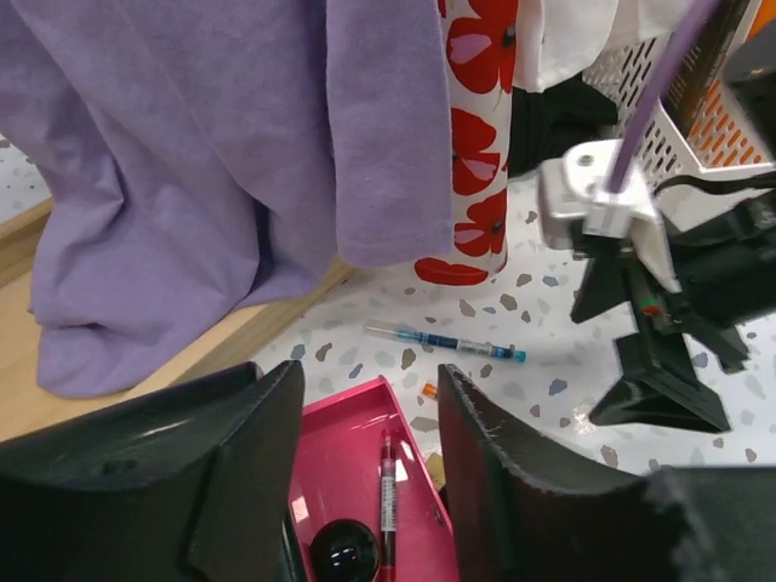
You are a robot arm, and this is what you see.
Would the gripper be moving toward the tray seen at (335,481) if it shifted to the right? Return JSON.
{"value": false}
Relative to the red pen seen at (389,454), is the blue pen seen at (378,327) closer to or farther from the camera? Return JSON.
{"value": "farther"}
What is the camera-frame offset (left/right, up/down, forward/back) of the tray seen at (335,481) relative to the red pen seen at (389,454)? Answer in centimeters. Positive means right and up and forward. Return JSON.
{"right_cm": -3.3, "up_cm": -1.6, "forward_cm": -0.3}
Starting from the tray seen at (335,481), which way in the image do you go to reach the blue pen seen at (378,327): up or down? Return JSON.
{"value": "up"}
